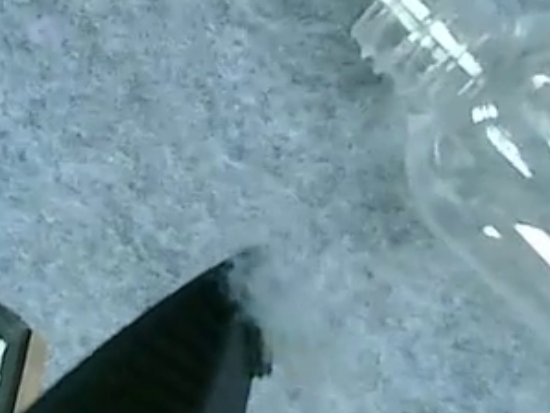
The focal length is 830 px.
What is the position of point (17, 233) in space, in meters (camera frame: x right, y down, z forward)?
(-0.063, 0.006, 0.207)

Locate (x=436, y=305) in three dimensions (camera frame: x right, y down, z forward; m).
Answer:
(0.035, 0.021, 0.181)

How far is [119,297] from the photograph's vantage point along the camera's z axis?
0.209m

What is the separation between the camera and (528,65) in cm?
14.3

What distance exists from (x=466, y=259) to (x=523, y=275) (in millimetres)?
12

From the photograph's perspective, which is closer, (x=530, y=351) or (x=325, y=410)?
(x=530, y=351)

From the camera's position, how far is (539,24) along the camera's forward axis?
139 mm

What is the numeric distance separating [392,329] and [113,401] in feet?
0.323

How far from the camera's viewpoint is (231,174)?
0.176m

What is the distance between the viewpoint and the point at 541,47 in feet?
0.462

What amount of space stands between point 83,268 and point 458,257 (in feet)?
0.301

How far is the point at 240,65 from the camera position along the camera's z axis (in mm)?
160

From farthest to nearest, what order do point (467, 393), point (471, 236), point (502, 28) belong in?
point (467, 393) → point (471, 236) → point (502, 28)

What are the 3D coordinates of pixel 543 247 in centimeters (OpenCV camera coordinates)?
(5.3, 0.8, 16.5)

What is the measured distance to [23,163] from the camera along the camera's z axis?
192 mm

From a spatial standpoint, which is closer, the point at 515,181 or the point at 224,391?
the point at 224,391

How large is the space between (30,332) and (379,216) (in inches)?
4.38

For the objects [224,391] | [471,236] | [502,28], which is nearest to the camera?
[224,391]

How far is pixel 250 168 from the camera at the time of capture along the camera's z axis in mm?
174

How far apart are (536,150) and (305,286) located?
62 millimetres

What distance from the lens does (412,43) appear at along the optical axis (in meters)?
0.148

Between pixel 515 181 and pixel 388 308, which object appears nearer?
pixel 515 181

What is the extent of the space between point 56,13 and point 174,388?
9.1 centimetres
